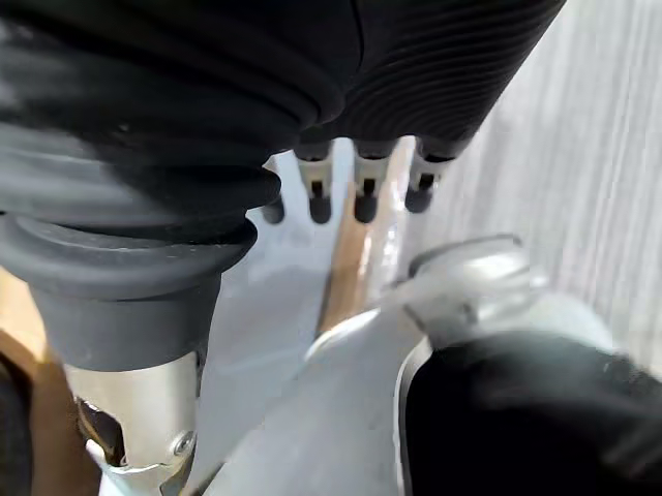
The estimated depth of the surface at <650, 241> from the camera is 17.4 inches.
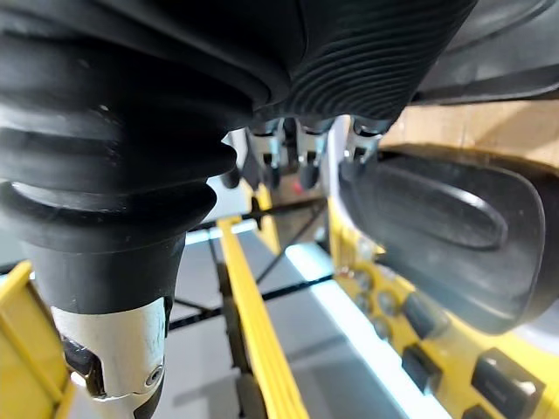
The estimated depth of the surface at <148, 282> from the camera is 2.4 inches.
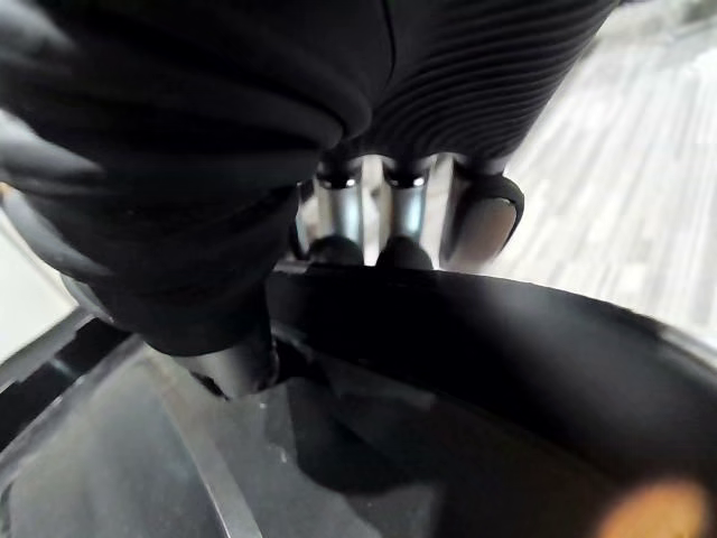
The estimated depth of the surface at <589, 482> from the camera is 2.9 inches.
